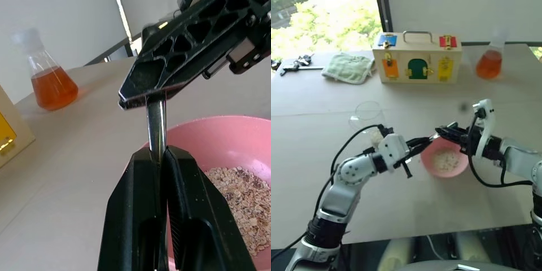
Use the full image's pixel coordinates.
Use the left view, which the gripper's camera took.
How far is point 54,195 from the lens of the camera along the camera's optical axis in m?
0.257

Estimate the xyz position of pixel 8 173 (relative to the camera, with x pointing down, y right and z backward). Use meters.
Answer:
(0.055, -0.187, -0.325)

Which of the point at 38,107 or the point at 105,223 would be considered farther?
the point at 38,107

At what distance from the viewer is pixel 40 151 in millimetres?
353

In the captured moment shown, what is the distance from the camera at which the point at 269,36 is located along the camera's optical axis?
0.315ft

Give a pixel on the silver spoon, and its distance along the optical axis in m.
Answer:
(156, 126), 0.092 m

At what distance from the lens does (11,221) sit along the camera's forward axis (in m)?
0.243

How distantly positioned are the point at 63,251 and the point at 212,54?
0.192 metres

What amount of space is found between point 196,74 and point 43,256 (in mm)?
197

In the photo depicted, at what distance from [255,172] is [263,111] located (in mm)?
109

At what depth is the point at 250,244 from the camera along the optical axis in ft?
0.485

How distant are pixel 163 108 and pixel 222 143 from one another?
140 millimetres

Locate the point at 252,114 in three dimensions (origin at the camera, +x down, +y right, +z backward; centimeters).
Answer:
(-2.6, 14.1, -26.9)

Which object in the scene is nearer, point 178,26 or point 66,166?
point 178,26

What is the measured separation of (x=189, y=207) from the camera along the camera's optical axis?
61mm

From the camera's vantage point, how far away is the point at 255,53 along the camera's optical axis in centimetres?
10.1

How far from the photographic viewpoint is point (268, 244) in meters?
0.145

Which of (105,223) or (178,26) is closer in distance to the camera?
(105,223)
